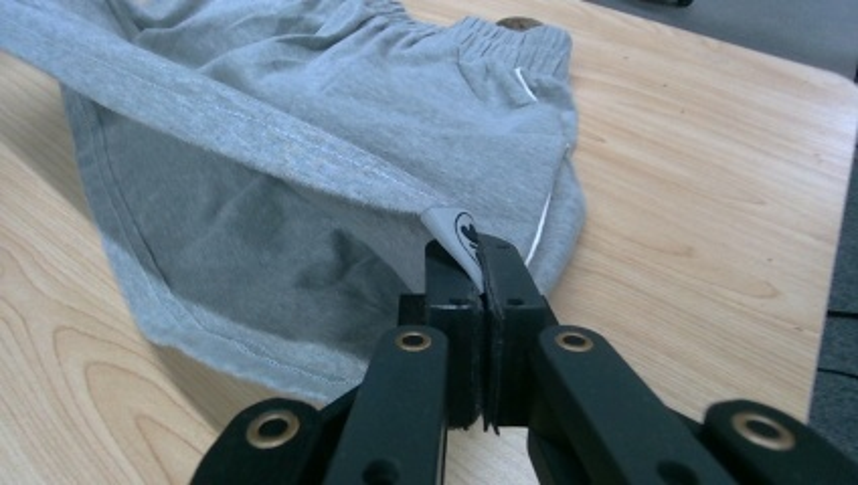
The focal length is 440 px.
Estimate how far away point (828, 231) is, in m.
0.246
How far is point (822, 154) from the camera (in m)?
0.284
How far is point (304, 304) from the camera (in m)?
0.209
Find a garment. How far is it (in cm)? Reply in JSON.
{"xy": [233, 174], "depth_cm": 25.2}
